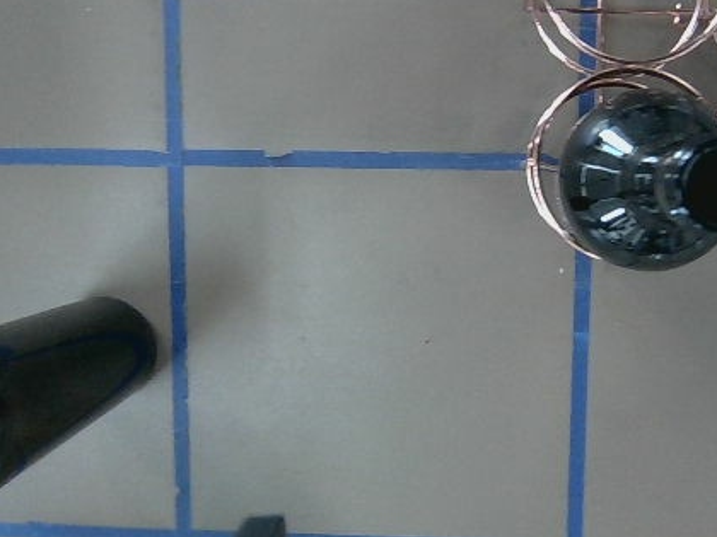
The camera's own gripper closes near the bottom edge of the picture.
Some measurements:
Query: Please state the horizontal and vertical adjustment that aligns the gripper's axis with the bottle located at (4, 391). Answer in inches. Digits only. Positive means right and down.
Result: [-8.3, 1.0]
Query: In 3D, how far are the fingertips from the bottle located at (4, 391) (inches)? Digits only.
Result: 11.0
